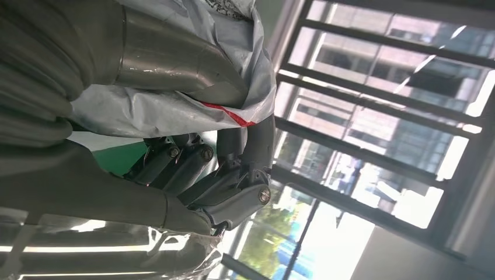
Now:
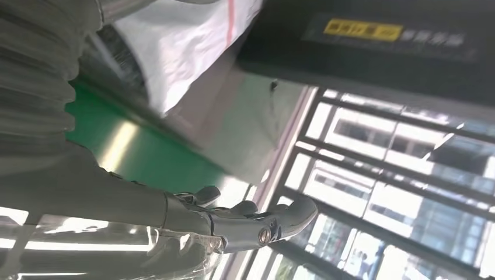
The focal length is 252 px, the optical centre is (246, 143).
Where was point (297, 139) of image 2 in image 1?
[280, 67]
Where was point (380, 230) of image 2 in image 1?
[359, 150]
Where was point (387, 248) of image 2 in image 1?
[363, 166]
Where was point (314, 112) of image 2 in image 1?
[297, 38]
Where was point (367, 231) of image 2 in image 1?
[347, 153]
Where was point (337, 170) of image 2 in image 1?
[319, 96]
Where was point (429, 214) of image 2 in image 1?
[403, 136]
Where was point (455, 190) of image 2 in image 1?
[429, 111]
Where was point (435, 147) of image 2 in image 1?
[415, 70]
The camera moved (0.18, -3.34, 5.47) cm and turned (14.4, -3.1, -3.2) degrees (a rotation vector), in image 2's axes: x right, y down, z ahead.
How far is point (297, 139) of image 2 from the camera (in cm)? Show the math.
Match in image 1: (280, 67)
Lens distortion: small
With the camera's turn undone = (280, 67) rotated by (-14.4, 3.1, 3.2) degrees = (295, 134)
Disparity in y = 134 − 139 = -5 px, too small to triangulate
Depth by eye ≈ 264.3 cm
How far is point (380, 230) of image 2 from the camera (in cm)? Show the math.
Match in image 1: (359, 150)
Lens distortion: small
With the camera's turn undone = (359, 150) rotated by (-14.4, 3.1, 3.2) degrees = (379, 224)
Disparity in y = 224 − 230 = -6 px, too small to triangulate
Depth by eye ≈ 212.7 cm
